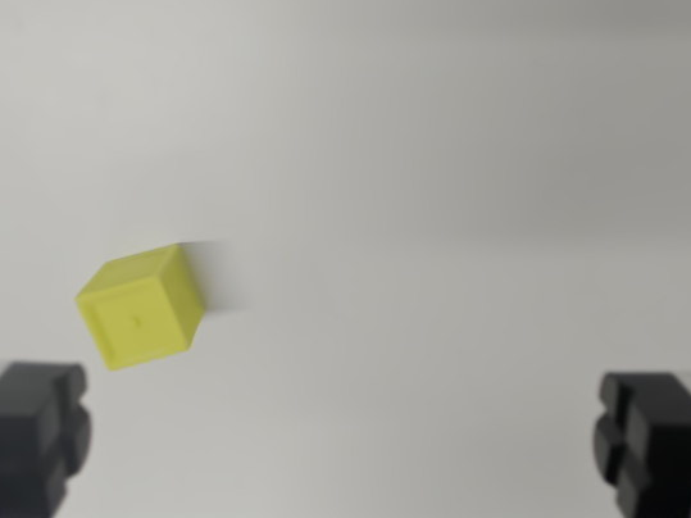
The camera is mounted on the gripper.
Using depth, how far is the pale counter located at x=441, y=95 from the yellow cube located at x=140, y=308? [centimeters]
23.2 centimeters

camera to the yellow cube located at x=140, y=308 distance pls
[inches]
16.0 inches

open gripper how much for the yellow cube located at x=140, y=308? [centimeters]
7.4 centimeters

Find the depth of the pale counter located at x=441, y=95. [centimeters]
41.5 centimeters

